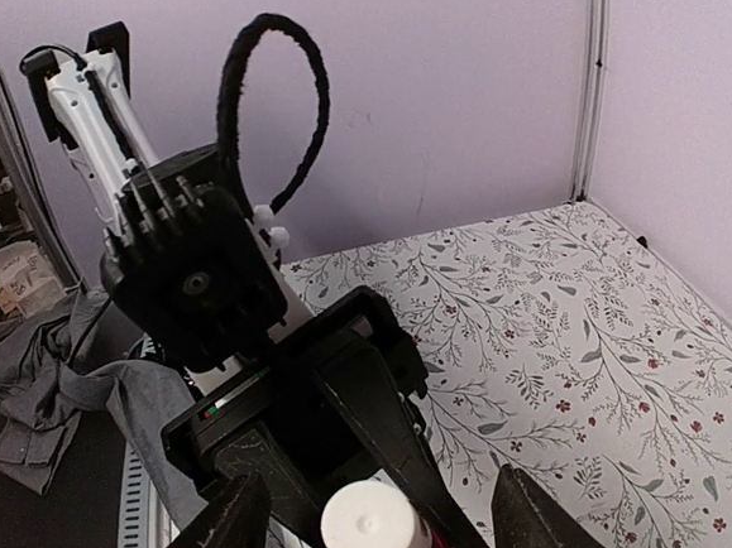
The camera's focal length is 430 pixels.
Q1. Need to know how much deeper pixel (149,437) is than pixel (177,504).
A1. 2.5 in

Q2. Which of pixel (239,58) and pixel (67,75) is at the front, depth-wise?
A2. Pixel (239,58)

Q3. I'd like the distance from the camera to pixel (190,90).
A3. 22.6 in

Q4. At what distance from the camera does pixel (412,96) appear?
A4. 26.0 in

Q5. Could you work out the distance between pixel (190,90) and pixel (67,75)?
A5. 13.3 in

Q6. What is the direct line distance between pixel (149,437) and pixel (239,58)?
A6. 17.0 in

